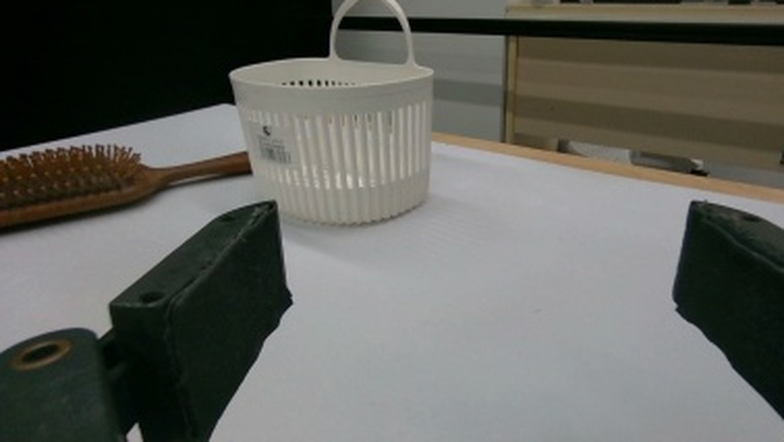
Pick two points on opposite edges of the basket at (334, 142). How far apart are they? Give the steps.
Physical size ≈ 13.8 cm
Edge pixels: (245, 136), (433, 91)
Size in the image = sqrt((433 - 245)^2 + (136 - 91)^2) = 193 px
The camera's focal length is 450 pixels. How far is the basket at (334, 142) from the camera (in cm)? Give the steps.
Depth = focal length * physical size / size in the image = 450 * 13.8 / 193 = 32.2 cm
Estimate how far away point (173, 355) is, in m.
0.061
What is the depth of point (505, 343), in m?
0.215
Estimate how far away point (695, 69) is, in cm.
123.6
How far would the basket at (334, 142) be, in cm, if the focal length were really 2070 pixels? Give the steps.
Depth = focal length * physical size / size in the image = 2070 * 13.8 / 193 = 148.0 cm
